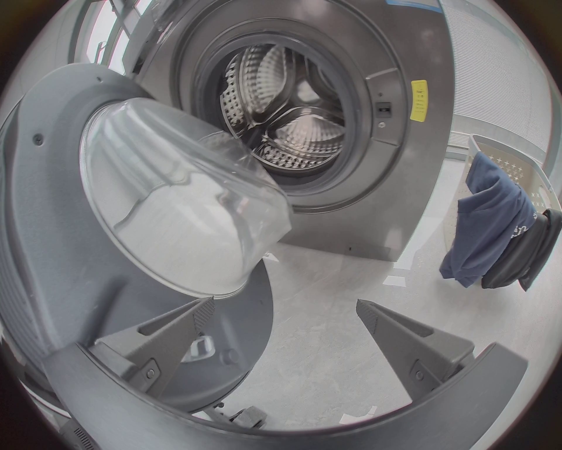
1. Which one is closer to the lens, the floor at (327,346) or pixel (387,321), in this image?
pixel (387,321)
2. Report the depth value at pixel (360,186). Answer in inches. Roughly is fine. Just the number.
11
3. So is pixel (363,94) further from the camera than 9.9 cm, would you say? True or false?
True
